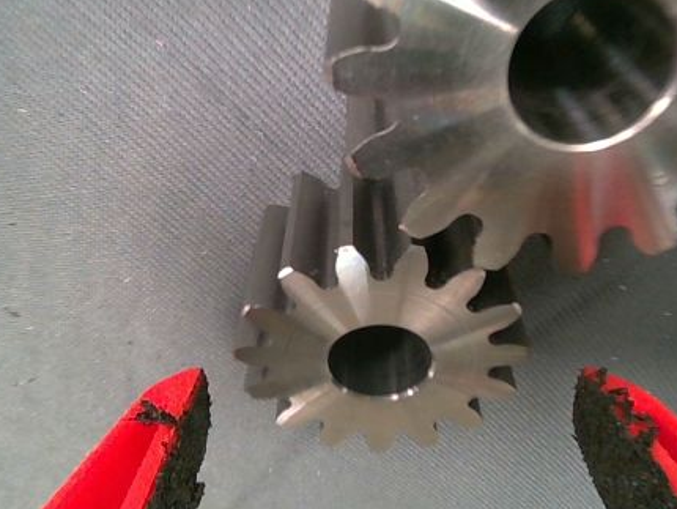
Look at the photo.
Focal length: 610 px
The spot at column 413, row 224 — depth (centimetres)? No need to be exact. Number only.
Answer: 6
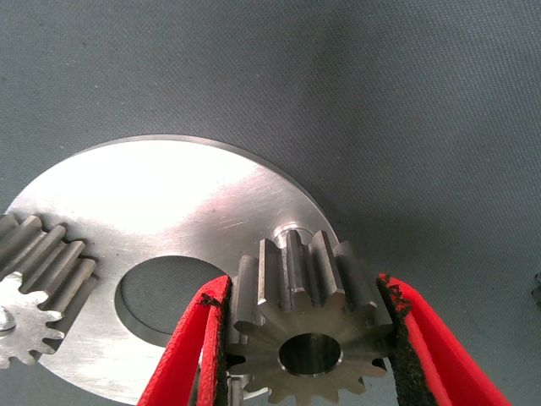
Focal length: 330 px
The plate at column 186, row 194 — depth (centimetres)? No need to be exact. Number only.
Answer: 11
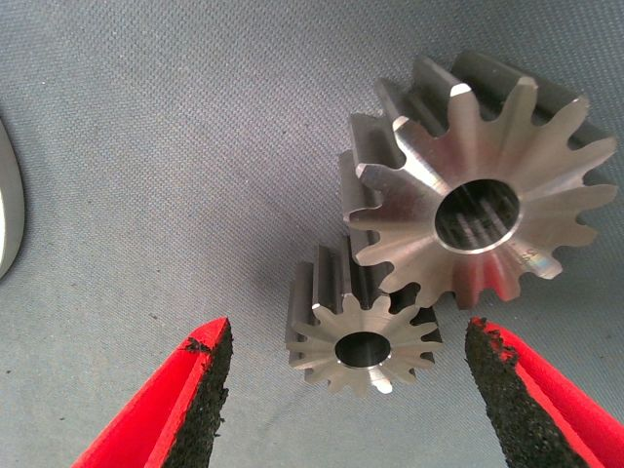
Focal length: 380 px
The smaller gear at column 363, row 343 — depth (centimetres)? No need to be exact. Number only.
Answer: 10
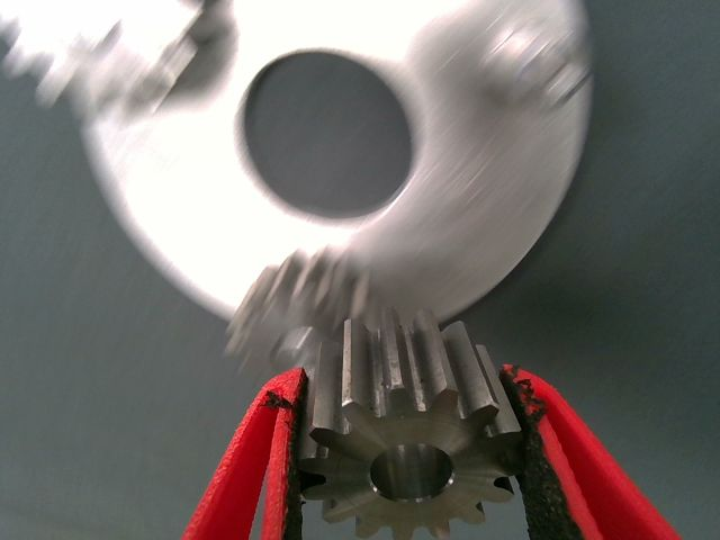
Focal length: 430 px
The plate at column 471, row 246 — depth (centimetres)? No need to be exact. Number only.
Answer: 14
